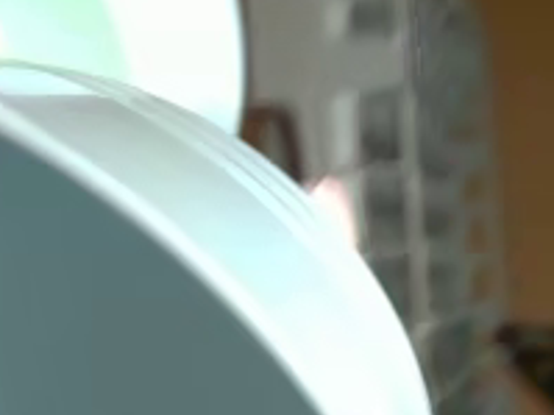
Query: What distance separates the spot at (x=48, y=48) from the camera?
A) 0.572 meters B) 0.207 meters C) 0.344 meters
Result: C
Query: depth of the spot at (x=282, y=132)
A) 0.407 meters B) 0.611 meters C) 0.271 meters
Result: B
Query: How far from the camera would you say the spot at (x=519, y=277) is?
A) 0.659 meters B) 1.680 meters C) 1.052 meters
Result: C
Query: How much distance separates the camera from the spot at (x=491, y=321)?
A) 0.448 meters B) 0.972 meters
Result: B
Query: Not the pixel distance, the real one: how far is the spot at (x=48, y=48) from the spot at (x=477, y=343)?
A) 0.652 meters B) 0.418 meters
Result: A
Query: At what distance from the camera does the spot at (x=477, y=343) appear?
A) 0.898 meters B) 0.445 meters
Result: A
